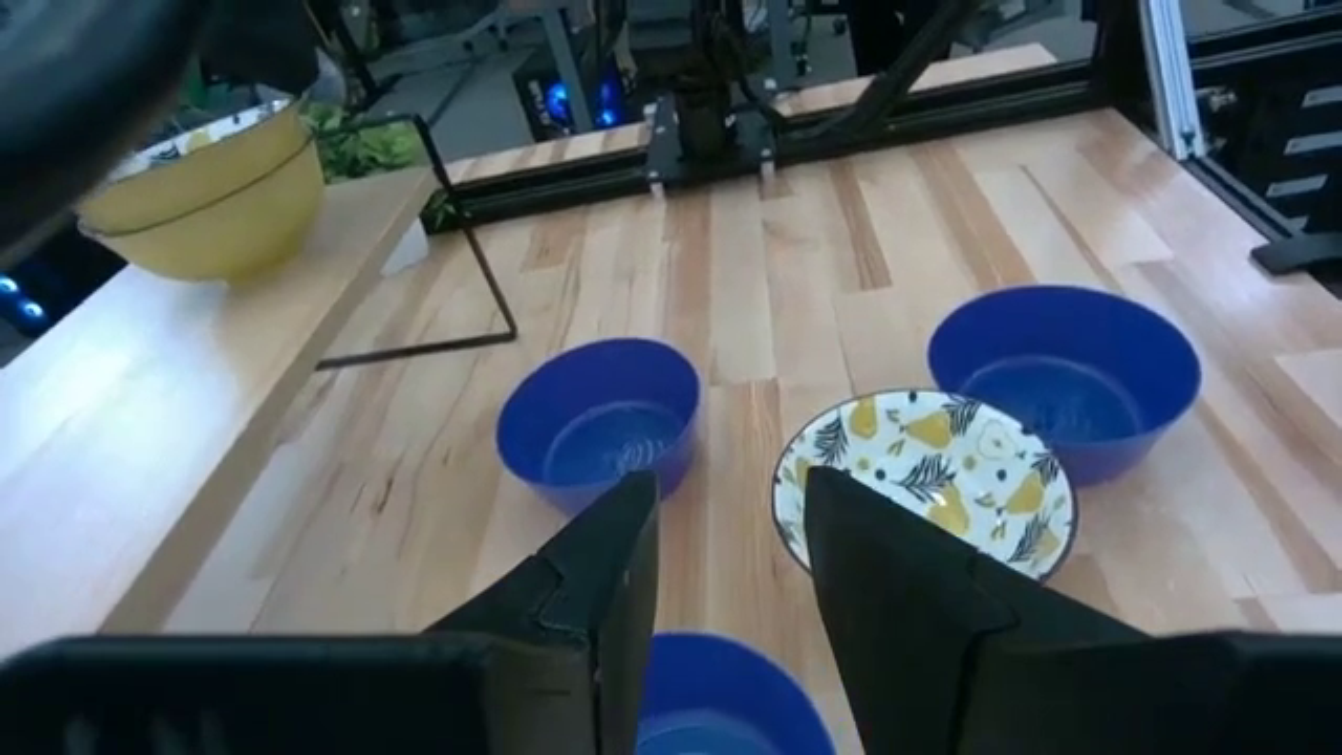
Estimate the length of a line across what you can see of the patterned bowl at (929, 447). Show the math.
True span ≈ 12.3 cm
Edges: (773, 475), (1071, 489)
Span in pixels = √((1071 − 773)² + (489 − 475)²) = 298 px
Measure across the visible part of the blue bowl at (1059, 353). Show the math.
True span ≈ 11.3 cm
Edges: (978, 300), (1162, 432)
Span in pixels = √((1162 − 978)² + (432 − 300)²) = 226 px
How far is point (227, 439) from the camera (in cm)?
26.8
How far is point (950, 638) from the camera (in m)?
0.06
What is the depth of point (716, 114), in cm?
64.1
